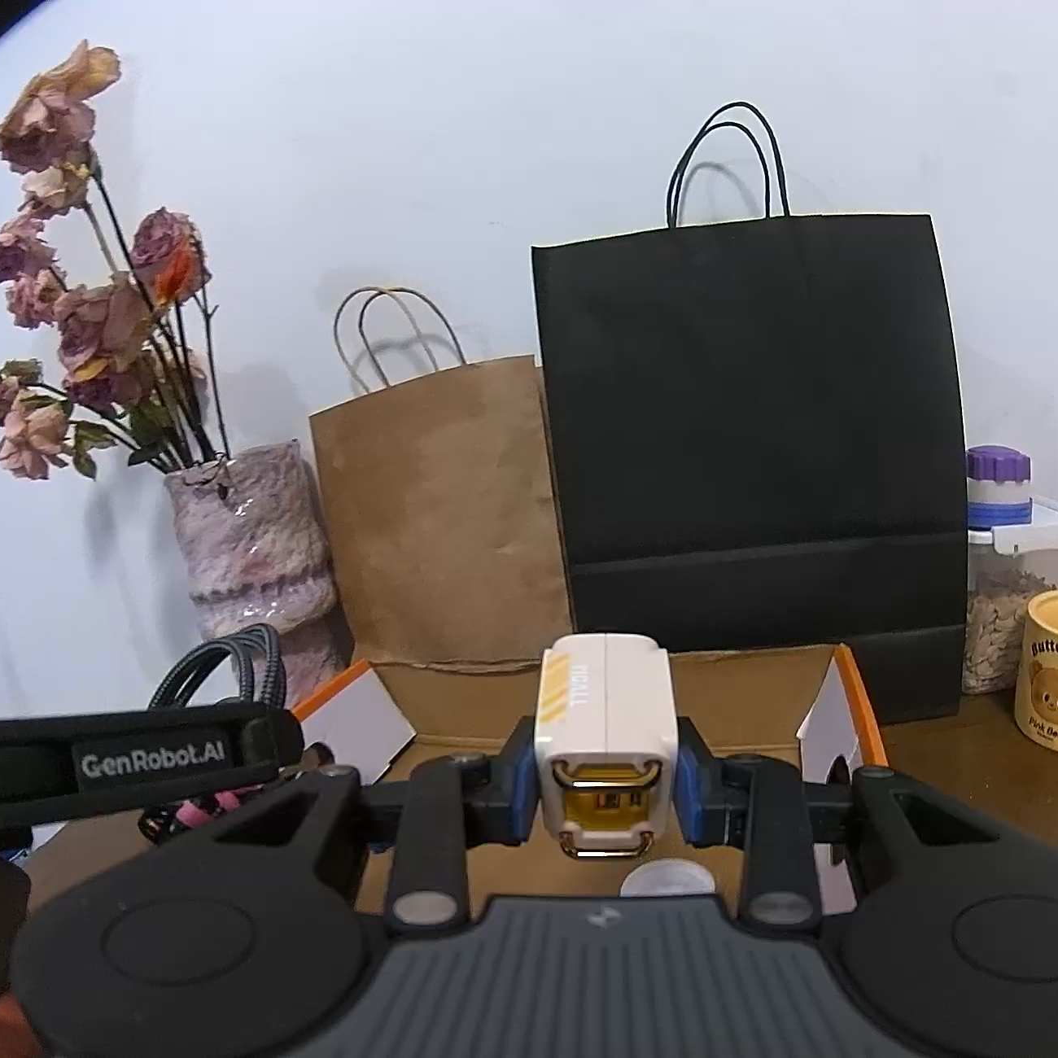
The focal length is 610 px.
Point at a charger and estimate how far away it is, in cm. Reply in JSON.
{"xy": [606, 717], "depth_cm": 12.8}
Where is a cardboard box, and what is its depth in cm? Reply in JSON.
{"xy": [474, 699], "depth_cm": 41.4}
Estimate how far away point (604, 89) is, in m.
0.37
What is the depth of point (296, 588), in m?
0.44
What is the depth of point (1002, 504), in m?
0.34
